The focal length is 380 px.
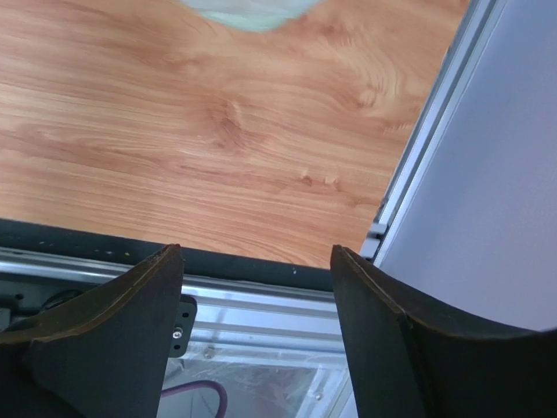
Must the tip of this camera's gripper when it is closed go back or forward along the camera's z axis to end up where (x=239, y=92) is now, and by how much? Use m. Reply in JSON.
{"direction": "forward", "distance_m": 0.134}

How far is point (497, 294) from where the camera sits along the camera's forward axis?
299mm

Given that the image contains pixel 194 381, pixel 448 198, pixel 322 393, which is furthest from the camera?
pixel 322 393

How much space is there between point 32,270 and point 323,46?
299 mm

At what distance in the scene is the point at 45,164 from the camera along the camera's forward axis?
10.68 inches

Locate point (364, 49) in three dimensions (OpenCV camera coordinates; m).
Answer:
(0.067, -0.124, 0.293)

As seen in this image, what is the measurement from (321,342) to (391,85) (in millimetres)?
274

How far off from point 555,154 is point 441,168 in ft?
0.325

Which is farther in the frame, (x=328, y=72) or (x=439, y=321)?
(x=328, y=72)

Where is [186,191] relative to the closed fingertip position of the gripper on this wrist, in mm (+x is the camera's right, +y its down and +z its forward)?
(-68, -31, 158)

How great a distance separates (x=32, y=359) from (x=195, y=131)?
253 mm

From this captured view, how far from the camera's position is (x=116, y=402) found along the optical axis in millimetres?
80

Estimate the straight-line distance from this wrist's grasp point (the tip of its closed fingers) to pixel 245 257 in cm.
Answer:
20.9

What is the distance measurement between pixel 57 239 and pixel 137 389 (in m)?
0.258

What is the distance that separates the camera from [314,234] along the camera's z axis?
355 mm

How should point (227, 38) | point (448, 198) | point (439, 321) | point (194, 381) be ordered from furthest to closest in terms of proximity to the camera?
1. point (194, 381)
2. point (448, 198)
3. point (227, 38)
4. point (439, 321)

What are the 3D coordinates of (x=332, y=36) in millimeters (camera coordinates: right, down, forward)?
(41, -130, 282)

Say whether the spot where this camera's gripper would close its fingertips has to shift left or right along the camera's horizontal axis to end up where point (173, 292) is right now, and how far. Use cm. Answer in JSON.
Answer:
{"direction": "left", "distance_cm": 2.9}

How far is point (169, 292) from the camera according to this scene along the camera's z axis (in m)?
0.123

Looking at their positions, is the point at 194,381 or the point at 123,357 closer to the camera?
the point at 123,357

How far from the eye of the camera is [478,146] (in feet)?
1.086

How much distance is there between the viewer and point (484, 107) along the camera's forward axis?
0.331 m

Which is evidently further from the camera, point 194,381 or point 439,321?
point 194,381

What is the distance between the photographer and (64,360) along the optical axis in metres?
0.059

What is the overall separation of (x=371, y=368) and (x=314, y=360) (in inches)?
13.84

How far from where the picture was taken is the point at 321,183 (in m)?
0.334

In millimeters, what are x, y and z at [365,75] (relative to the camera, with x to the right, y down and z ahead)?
(69, -107, 301)
